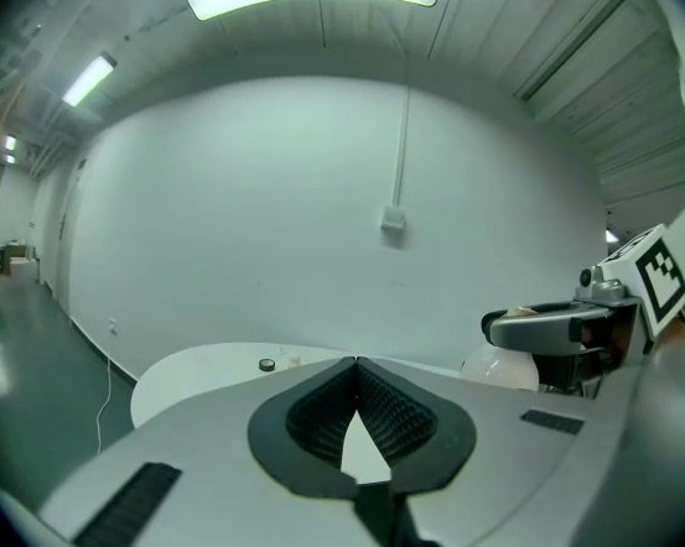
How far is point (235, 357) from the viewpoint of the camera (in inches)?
22.12

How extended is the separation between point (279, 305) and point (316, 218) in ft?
1.35

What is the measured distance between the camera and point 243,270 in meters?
0.80

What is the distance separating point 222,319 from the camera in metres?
0.81

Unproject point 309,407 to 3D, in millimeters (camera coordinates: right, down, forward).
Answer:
(-14, 56, 69)

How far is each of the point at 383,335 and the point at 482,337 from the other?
510mm

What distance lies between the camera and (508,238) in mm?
754

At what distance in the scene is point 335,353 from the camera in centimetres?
73.5

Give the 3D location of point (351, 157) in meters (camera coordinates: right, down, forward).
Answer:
(0.036, -0.545, 0.786)

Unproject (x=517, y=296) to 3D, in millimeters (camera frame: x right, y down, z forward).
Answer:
(912, 133, 753)

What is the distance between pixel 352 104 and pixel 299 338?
3.994ft

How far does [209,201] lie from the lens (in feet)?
2.67

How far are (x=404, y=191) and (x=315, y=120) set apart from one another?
0.60 meters

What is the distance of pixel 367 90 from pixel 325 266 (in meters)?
1.03

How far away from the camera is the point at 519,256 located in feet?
2.47

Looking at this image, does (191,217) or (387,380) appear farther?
(191,217)

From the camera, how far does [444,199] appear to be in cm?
76.8

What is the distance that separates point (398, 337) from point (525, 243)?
87.4 centimetres

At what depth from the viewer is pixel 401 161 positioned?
774mm
